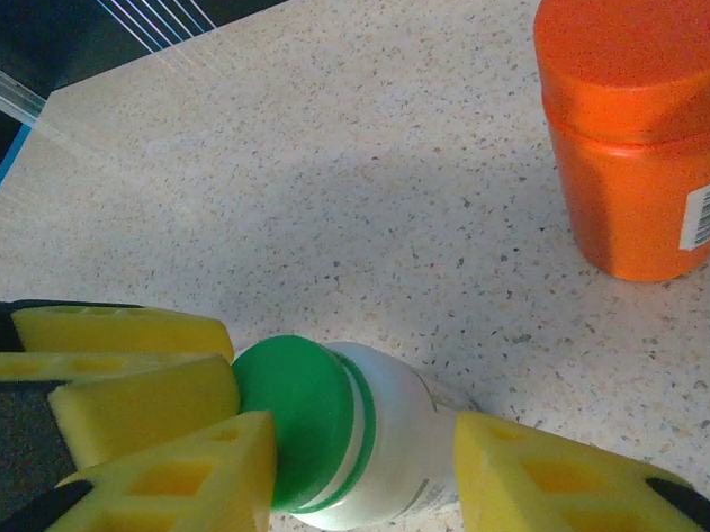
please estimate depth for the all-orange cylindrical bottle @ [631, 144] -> The depth of the all-orange cylindrical bottle @ [631, 144] is 10 cm.
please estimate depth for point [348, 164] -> The depth of point [348, 164] is 28 cm.
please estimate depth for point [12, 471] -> The depth of point [12, 471] is 7 cm.
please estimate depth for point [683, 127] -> The depth of point [683, 127] is 9 cm.
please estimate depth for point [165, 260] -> The depth of point [165, 260] is 34 cm.
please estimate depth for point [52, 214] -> The depth of point [52, 214] is 48 cm.
